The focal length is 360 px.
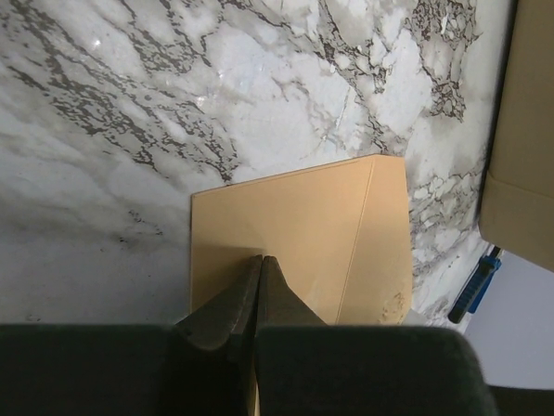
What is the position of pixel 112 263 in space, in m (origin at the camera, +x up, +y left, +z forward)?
(-0.016, 0.048, 0.105)

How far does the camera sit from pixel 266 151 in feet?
0.436

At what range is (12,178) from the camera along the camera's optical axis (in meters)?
0.080

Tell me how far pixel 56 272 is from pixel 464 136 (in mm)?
282

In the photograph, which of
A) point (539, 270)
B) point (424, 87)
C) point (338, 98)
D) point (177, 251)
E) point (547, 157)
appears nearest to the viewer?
point (177, 251)

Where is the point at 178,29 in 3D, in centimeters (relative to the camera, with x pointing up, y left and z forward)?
(4.6, 2.5, 9.4)

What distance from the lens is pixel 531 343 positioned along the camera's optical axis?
2.227ft

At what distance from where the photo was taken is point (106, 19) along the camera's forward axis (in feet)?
0.267

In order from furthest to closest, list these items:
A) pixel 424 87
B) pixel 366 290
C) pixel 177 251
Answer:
pixel 366 290 > pixel 424 87 > pixel 177 251

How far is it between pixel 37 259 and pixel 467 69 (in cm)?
25.3

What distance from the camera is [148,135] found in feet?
0.324

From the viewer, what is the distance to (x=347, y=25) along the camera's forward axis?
138mm

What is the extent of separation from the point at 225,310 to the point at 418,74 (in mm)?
165

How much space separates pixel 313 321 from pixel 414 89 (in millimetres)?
156

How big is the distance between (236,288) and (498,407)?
13.6 cm

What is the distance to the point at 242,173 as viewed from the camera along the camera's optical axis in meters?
0.128

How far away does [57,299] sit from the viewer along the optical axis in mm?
98

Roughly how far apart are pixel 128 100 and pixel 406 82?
144 mm

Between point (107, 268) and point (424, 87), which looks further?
point (424, 87)

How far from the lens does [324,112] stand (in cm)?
14.8

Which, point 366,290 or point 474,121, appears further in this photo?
point 474,121

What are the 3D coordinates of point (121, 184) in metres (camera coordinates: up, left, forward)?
(0.006, 0.042, 0.098)

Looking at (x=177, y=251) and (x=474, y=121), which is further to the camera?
(x=474, y=121)
